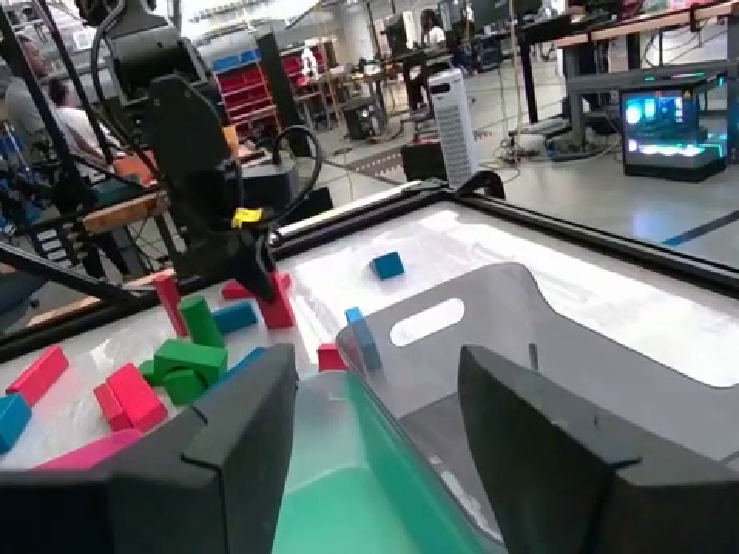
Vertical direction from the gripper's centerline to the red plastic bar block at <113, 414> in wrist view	down
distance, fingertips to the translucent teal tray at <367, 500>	21.4 cm
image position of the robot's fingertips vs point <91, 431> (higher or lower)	higher
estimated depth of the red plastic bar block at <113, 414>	43.0 cm
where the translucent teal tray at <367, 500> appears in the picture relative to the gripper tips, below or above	below
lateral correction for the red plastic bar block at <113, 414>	left
